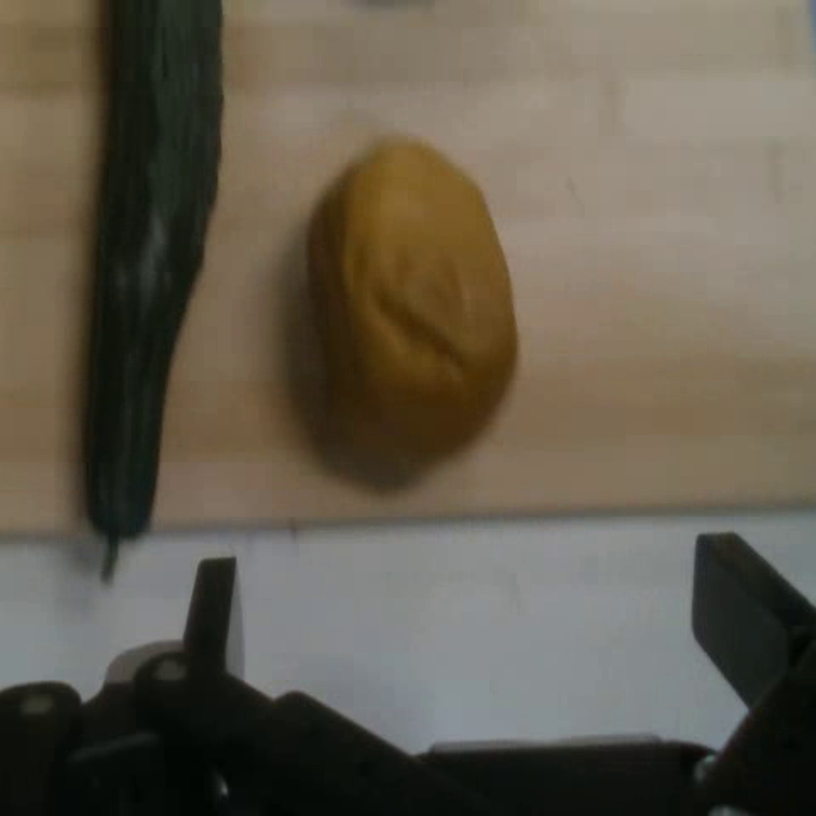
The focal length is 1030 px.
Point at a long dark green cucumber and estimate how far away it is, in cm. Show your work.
Location: (148, 257)
Endpoints: (90, 285), (190, 291)
Span in pixels = √((190 - 90)² + (291 - 285)²) = 100 px
True span ≈ 3.1 cm
Depth = focal length × true span / span in pixels = 1030 × 3.1 / 100 = 31.9 cm
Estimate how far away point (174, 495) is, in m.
0.321
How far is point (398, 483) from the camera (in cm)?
32.3
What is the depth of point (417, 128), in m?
0.342
